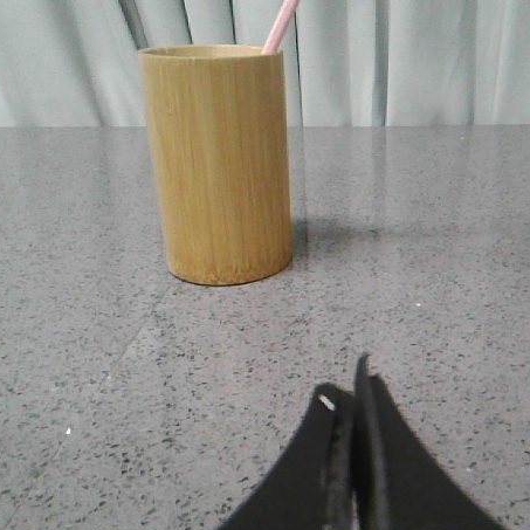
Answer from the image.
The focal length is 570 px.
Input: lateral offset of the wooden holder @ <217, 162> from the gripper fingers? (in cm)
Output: left: 7.2 cm
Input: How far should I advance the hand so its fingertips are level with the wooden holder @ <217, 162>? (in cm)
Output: 21.6 cm
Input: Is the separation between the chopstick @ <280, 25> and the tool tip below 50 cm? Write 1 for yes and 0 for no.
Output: 1
